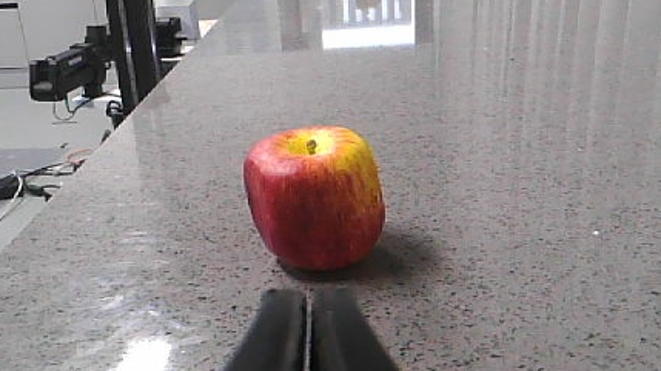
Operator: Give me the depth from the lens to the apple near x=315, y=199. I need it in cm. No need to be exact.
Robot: Approx. 36 centimeters.
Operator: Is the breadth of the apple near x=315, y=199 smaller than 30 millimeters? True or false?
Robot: False.
